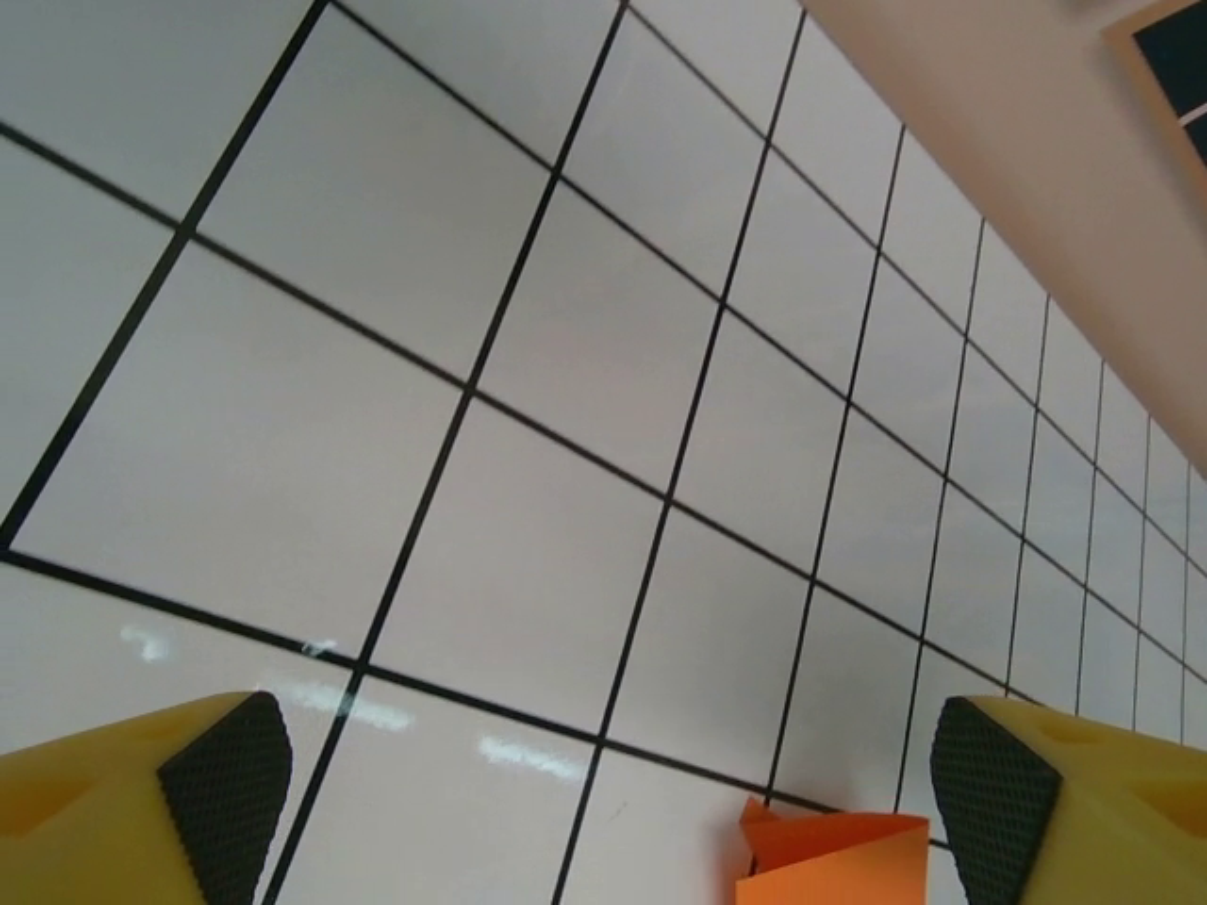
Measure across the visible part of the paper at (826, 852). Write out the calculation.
Real size ≈ 8.3 cm
Edges: (730, 852), (926, 852)
Size in pixels = 926 − 730 = 196 px
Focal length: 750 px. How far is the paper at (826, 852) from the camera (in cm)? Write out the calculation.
Distance from the camera = focal length × real size ÷ size in pixels = 750 × 8.3 ÷ 196 = 31.8 cm
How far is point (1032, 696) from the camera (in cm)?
48.4
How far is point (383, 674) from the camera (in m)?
0.238
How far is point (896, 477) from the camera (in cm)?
41.7
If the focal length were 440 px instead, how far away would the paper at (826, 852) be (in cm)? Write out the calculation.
Distance from the camera = focal length × real size ÷ size in pixels = 440 × 8.3 ÷ 196 = 18.6 cm
